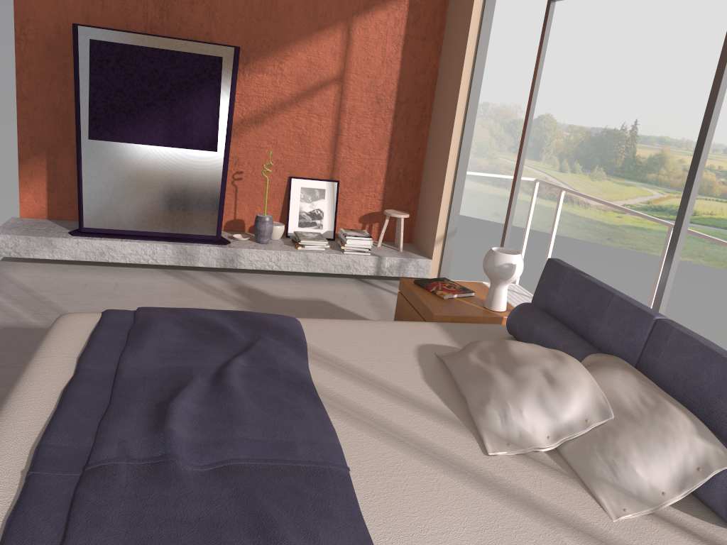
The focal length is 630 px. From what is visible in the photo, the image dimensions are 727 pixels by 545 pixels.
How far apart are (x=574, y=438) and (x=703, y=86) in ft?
66.5

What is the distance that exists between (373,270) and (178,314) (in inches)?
113

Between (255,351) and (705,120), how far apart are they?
2.21 metres

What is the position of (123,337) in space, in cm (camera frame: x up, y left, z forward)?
(-26, 98, 256)

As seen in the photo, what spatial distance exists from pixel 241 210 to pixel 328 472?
4.15m

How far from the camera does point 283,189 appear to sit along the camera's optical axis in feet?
18.8

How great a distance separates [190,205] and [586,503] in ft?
13.2

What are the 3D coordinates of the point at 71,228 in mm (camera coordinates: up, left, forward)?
(364, 2397, 5166)

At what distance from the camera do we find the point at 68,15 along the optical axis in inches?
194

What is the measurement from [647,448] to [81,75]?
4.53 m

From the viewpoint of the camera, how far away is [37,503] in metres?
1.55

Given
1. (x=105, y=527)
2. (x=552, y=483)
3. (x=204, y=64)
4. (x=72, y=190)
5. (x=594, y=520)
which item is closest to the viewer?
(x=105, y=527)

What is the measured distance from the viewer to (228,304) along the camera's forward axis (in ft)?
15.4

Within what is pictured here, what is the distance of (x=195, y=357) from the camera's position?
2.42 metres

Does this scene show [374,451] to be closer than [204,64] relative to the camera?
Yes

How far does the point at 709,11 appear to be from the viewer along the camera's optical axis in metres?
18.5

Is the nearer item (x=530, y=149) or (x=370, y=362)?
(x=370, y=362)

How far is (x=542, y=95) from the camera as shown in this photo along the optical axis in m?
21.0

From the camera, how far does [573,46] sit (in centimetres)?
2026

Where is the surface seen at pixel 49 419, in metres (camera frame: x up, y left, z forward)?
(-0.46, 0.97, 1.95)

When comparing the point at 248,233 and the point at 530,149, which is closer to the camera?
the point at 248,233

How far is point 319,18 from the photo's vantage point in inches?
211

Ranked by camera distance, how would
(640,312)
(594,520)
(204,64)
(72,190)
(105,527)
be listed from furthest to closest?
(72,190), (204,64), (640,312), (594,520), (105,527)
